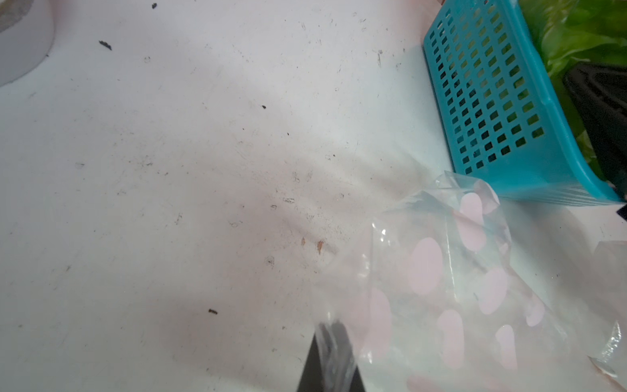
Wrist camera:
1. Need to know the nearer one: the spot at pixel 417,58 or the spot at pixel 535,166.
The spot at pixel 535,166
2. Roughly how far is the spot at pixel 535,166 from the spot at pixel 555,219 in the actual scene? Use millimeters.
248 mm
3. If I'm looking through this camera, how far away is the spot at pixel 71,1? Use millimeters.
151 mm
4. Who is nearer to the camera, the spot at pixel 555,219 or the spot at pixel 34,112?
The spot at pixel 34,112
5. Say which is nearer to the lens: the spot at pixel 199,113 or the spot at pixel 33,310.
The spot at pixel 33,310
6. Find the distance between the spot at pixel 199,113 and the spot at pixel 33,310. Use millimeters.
112 mm
